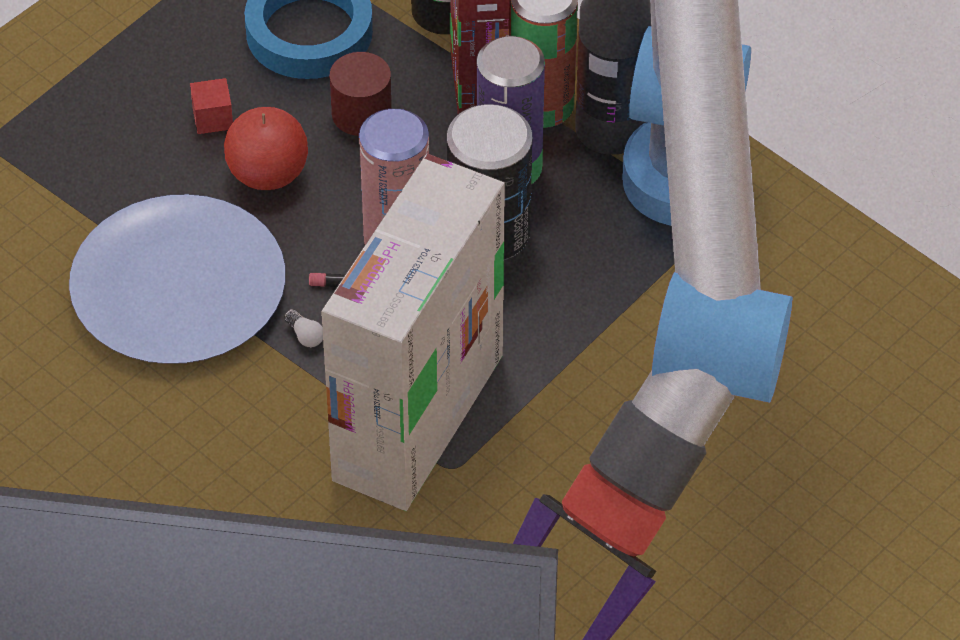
Q1. Depth to the surface at (402, 432), please. Tell me briefly.
A1. 2.33 meters.

Q2. Quick one: depth of the bulb at pixel (305, 328)? Answer in a sentence.
A2. The depth is 2.49 meters.

Q3. how far is it the surface at (252, 507) to the can at pixel (555, 47)
Answer in a sentence.
A3. It's about 0.45 meters.

Q4. How far do you reckon the cylinder at pixel (358, 90) is from the bulb at pixel (305, 328)? Tell me briefly.
A4. Just about 0.23 meters.

Q5. How far is it from the surface at (619, 82) over to the surface at (137, 355)? Tell me briefly.
A5. Roughly 0.44 meters.

Q6. Say the depth of the surface at (554, 541). Answer in a sentence.
A6. That's 2.39 meters.

